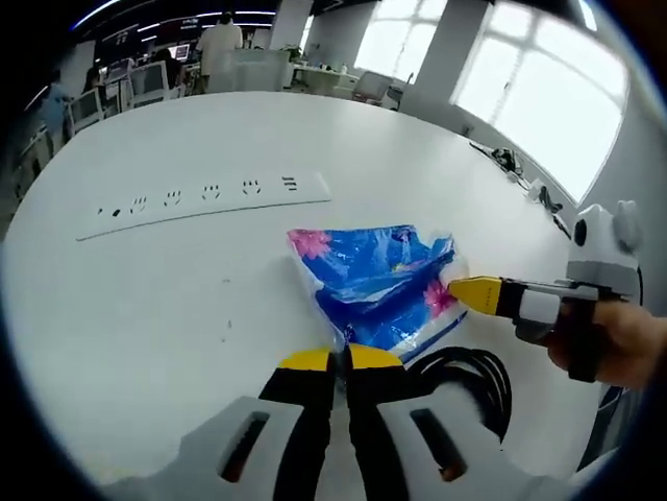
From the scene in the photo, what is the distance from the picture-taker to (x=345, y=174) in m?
0.265

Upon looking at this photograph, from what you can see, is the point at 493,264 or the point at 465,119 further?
the point at 465,119

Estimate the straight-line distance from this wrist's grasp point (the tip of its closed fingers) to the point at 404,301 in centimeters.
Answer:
5.2

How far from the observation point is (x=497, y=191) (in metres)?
0.466

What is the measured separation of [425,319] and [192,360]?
160 millimetres

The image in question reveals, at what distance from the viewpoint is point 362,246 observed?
153 mm

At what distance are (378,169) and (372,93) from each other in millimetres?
2552

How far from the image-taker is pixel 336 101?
0.598m

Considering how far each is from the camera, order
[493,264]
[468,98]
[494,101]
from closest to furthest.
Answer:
[493,264], [494,101], [468,98]

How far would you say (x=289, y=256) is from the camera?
6.39 inches

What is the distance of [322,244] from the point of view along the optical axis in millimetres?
142

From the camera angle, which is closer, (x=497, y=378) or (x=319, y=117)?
(x=497, y=378)

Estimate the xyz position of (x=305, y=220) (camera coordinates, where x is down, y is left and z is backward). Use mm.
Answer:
(-24, 31, -192)

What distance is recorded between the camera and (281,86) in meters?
0.974

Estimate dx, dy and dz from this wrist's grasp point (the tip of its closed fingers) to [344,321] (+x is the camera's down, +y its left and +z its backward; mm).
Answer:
(-9, -4, 5)

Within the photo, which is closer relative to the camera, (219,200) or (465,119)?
(219,200)

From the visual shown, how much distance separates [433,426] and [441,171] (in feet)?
1.430

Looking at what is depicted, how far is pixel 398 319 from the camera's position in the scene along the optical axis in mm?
139

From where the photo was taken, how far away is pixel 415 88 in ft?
7.054

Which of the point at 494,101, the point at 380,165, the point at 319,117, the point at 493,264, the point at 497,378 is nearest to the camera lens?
the point at 497,378

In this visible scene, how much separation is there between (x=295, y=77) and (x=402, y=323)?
5.710 meters

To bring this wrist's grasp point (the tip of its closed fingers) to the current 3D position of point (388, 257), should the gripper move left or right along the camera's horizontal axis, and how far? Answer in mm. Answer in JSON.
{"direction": "right", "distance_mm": 36}

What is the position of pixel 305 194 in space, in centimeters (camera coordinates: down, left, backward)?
(-5.4, 3.6, -21.7)

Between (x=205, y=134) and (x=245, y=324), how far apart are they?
31.4 centimetres

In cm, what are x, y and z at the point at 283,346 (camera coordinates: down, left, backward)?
(5.8, 3.4, -11.8)

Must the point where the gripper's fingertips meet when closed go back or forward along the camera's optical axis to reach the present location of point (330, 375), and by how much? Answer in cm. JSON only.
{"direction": "back", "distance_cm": 3.8}

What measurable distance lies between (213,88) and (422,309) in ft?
4.516
